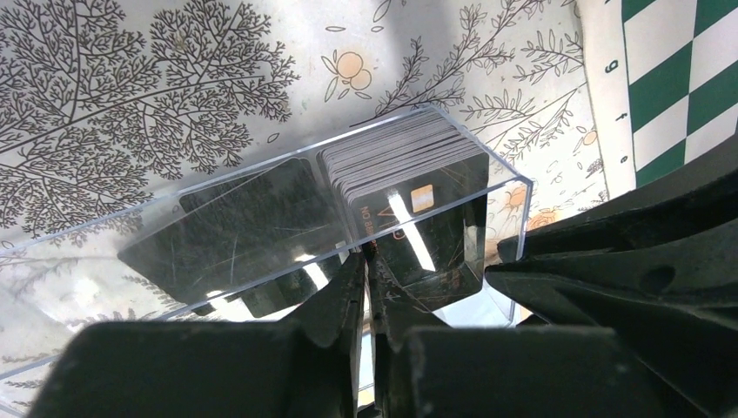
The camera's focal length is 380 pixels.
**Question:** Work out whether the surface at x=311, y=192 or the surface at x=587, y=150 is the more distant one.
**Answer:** surface at x=587, y=150

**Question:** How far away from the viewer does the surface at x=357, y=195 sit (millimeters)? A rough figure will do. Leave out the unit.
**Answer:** 129

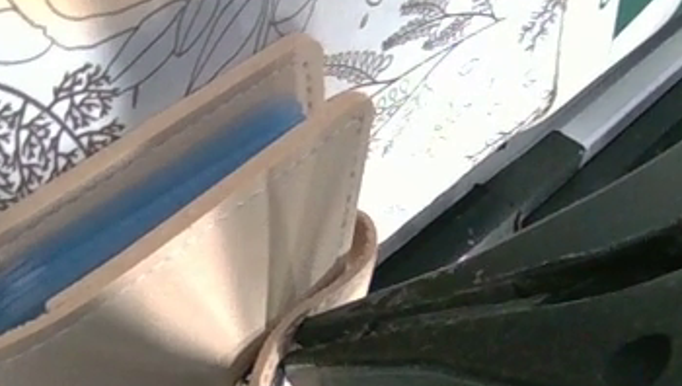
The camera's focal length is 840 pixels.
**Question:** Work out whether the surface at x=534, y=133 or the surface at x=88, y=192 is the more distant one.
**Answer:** surface at x=534, y=133

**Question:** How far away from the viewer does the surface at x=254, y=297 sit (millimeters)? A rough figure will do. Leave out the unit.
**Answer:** 130

